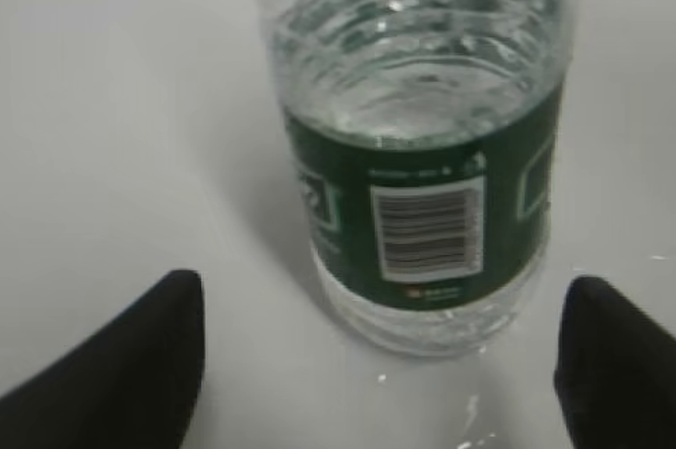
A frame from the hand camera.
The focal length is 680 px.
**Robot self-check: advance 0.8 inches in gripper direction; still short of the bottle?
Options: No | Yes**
No

